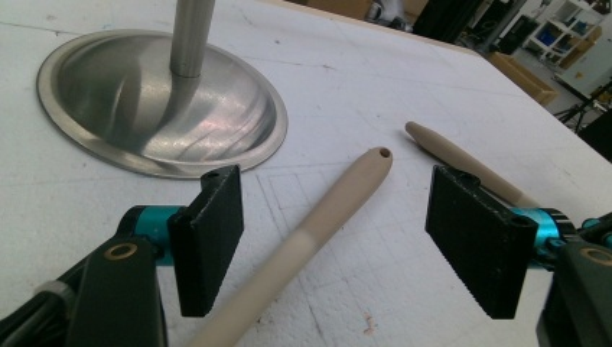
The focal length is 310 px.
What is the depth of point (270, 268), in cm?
13.7
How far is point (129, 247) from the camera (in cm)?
6.6
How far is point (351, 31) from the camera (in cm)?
42.6
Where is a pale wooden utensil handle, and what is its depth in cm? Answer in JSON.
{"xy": [358, 184], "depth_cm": 19.2}
